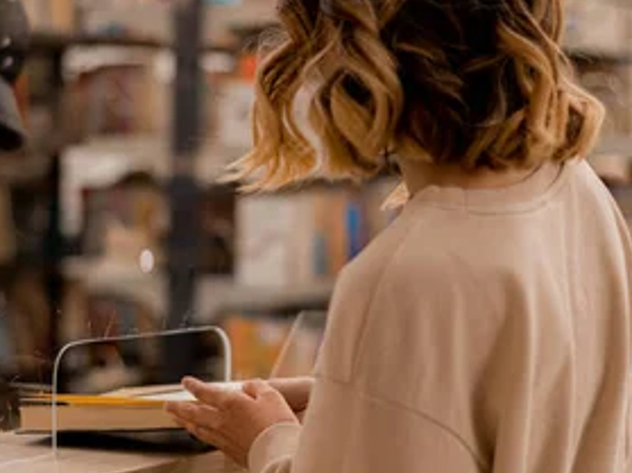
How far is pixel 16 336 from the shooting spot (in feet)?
6.25

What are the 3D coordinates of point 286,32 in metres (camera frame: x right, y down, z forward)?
(-0.03, -0.18, 1.40)

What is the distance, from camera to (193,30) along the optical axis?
4346 millimetres

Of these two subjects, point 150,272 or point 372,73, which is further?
point 150,272

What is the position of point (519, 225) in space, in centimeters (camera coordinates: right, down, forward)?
(17, -1, 128)

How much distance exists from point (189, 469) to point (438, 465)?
18.8 inches

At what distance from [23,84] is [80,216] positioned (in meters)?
0.61

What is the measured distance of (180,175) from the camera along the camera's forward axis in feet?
14.1

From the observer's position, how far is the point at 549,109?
1301 millimetres

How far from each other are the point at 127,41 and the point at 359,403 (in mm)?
2978

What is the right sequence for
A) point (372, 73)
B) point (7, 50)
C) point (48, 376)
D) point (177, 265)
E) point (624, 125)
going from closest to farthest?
point (372, 73)
point (48, 376)
point (7, 50)
point (177, 265)
point (624, 125)

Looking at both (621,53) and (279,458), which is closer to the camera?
(279,458)

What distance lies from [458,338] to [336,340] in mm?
96

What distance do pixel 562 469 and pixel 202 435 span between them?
388 millimetres

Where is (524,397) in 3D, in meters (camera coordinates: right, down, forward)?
(0.17, 0.13, 1.24)

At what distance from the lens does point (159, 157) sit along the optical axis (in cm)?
427

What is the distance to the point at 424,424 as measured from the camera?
47.3 inches

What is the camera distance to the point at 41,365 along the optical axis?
1658mm

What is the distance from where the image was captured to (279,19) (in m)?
1.37

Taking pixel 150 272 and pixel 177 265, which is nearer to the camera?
pixel 150 272

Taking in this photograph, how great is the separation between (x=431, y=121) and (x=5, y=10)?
3.48 ft

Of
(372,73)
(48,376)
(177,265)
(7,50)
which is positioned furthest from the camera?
(177,265)

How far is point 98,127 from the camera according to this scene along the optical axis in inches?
143
